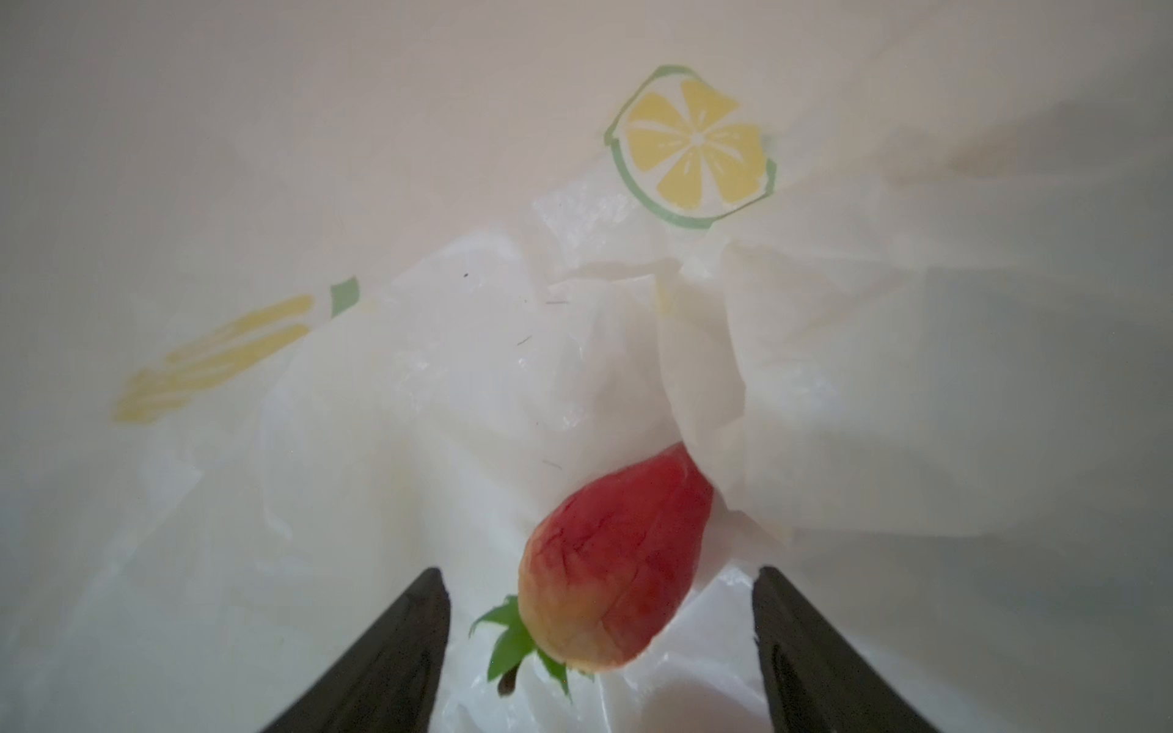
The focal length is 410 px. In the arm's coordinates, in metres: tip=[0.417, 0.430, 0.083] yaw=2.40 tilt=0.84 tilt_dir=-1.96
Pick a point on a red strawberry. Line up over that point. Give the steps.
Red strawberry: at (616, 557)
Spot straight below the gripper: (617, 577)
Offset right in the picture ≈ -0.001 m
Offset up in the picture ≈ 0.004 m
Picture right, in the arm's axes = (cos(yaw), sin(yaw)) = (cos(2.40), sin(2.40)) = (-0.737, 0.675)
Picture up, in the arm's axes = (-sin(yaw), cos(yaw)) = (-0.675, -0.737)
Move = offset right * picture right + offset up * picture up = -0.001 * (-0.737, 0.675) + 0.004 * (-0.675, -0.737) = (-0.002, -0.004) m
New position = tip + move = (0.417, 0.430) + (-0.002, -0.004) = (0.415, 0.426) m
Distance to move = sqrt((-0.002)^2 + (-0.004)^2) = 0.004 m
Lined up before the move (within 0.02 m)? 0.004 < 0.02, so yes
